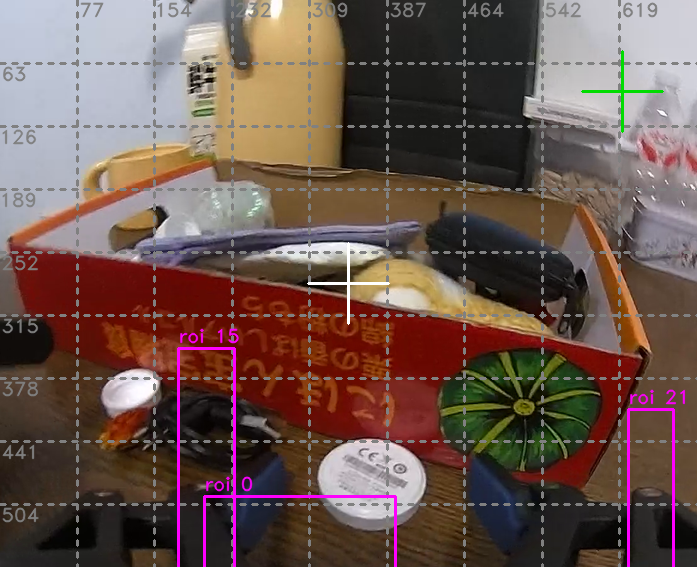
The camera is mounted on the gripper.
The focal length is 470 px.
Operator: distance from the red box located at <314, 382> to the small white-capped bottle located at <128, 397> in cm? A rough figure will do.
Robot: 9 centimetres
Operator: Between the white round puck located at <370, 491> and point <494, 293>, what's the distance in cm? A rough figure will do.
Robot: 10 centimetres
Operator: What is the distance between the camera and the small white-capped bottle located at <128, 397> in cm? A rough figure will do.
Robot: 20 centimetres
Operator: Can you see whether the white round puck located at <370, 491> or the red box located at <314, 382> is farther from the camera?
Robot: the red box
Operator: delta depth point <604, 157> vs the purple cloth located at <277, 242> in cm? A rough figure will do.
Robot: 19 centimetres
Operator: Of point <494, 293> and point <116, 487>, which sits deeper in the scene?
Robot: point <494, 293>
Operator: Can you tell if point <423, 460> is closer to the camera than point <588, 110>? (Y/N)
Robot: Y
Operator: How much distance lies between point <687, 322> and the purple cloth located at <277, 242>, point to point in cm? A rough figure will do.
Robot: 33 centimetres
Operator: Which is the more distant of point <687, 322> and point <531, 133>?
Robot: point <531, 133>
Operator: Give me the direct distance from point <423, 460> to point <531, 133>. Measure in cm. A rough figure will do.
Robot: 41 centimetres
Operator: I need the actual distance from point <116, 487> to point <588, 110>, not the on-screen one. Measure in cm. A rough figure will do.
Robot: 47 centimetres
